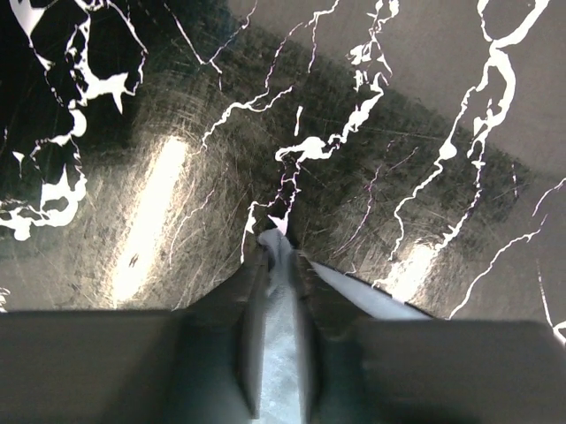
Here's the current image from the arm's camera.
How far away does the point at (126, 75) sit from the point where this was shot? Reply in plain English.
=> It's 13.0 cm away.
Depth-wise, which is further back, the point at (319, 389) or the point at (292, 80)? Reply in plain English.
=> The farther one is the point at (292, 80).
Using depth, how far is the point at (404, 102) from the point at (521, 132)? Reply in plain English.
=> Somewhere around 5.2 cm.
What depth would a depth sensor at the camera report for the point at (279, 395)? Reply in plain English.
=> That's 17.3 cm.
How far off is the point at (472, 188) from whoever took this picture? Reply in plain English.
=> Around 14.8 cm.
